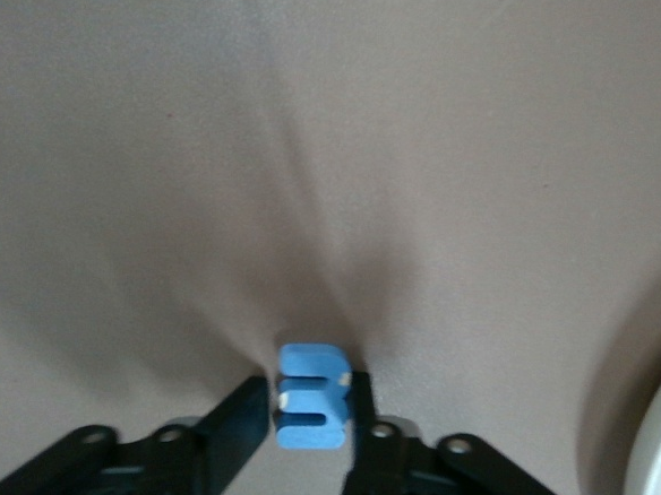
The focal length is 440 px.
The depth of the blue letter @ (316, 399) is 5.7in.
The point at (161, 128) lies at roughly 5.1in from the camera.
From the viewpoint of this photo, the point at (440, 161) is 5.5in away.
